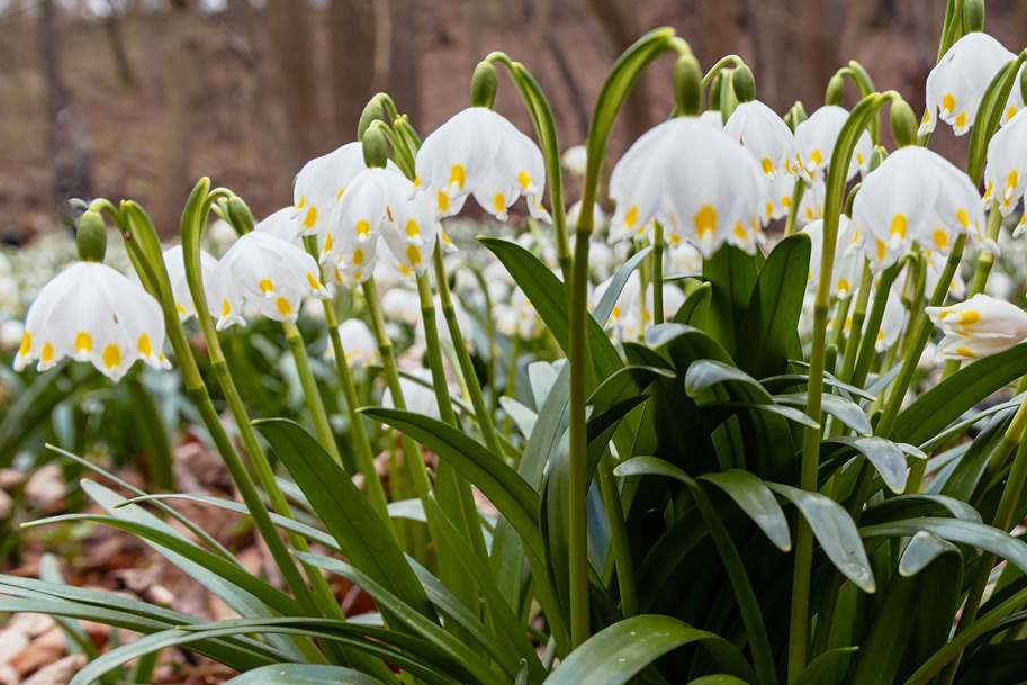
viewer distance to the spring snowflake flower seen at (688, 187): 200 mm.
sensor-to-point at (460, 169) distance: 235 mm.
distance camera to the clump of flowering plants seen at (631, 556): 263 mm.
